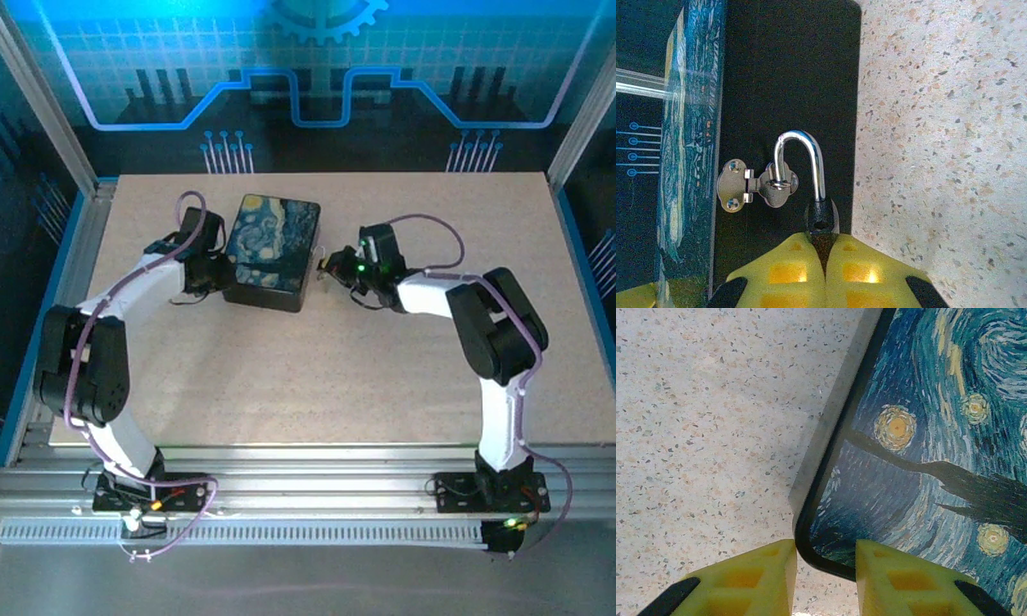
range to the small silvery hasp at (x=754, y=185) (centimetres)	11.5
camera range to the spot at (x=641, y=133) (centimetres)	59.4
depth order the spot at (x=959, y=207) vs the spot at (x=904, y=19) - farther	spot at (x=904, y=19)
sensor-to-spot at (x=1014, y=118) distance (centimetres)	9.6
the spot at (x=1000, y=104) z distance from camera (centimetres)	10.0
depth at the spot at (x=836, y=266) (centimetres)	6.8
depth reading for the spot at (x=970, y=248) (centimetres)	10.6
